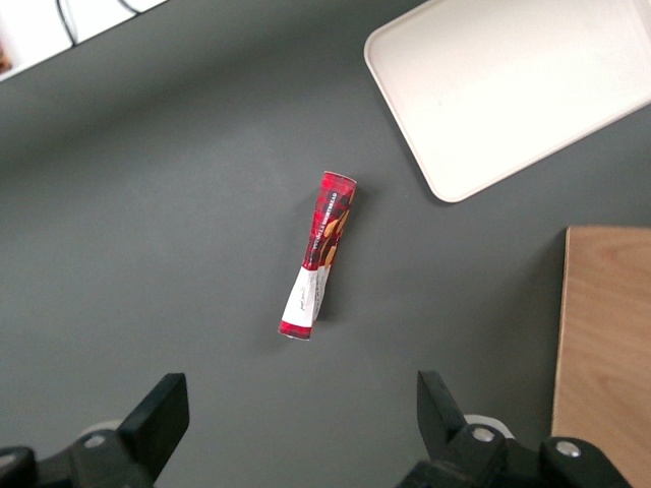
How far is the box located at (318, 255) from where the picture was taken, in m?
The box located at (318, 255) sits about 0.486 m away.
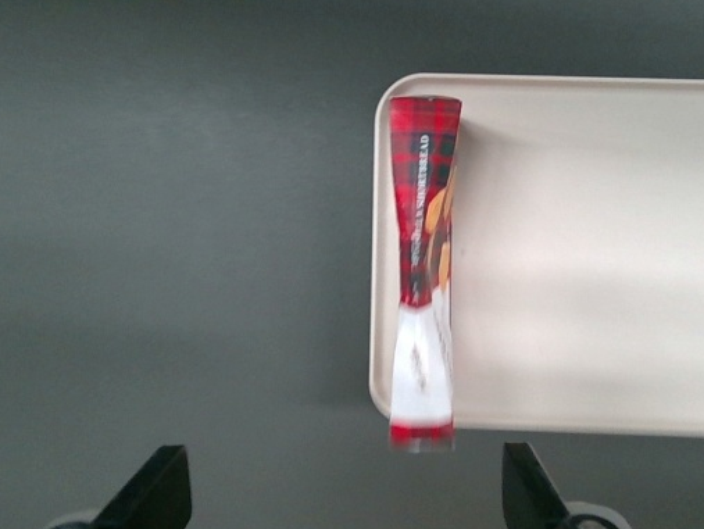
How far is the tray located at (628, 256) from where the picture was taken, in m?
The tray located at (628, 256) sits about 0.388 m away.
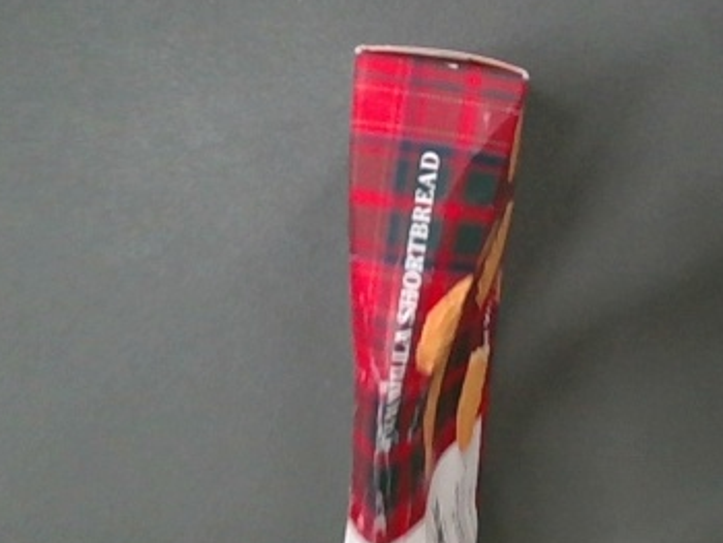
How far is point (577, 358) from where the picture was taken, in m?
Point (577, 358) sits about 0.294 m away.
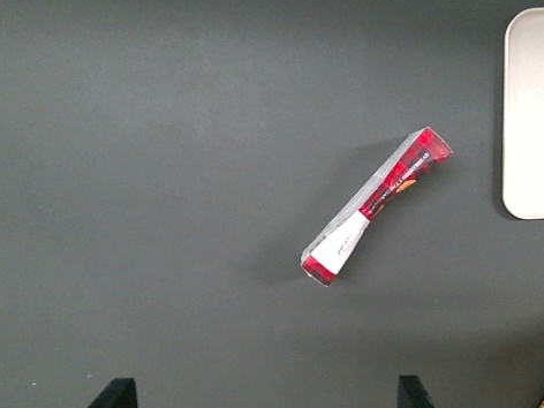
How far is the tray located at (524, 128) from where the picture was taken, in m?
The tray located at (524, 128) sits about 0.575 m away.
